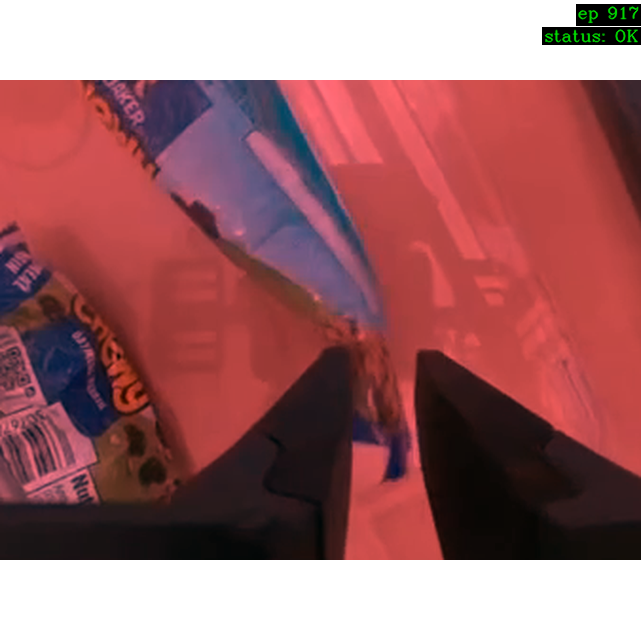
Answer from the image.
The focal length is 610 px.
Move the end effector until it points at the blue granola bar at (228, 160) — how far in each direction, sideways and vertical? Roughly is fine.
Left 3 centimetres / up 4 centimetres.
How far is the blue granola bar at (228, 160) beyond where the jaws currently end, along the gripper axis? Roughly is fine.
3 centimetres.
